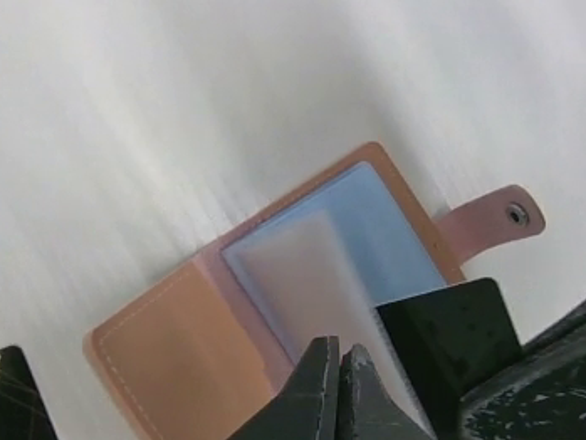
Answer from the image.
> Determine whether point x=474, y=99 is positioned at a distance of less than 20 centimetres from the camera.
No
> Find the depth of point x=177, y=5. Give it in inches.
It's about 9.6 inches away.
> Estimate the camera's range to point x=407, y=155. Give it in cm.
Point x=407, y=155 sits about 26.9 centimetres away.
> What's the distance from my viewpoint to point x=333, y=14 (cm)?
26.7 centimetres.
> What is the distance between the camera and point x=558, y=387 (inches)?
Around 6.5 inches.
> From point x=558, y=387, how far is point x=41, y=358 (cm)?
My estimate is 15.6 centimetres.
